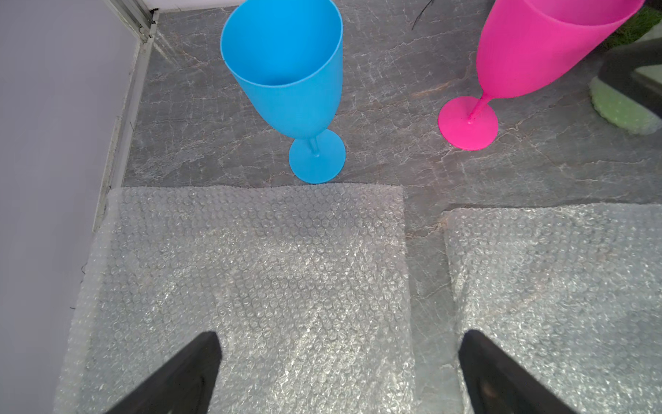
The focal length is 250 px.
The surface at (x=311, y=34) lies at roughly 8.0 inches from the camera.
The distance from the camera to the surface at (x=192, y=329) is 10.8 inches.
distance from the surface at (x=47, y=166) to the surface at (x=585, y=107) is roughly 27.0 inches
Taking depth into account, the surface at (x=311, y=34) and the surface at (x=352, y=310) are 9.8 inches apart.
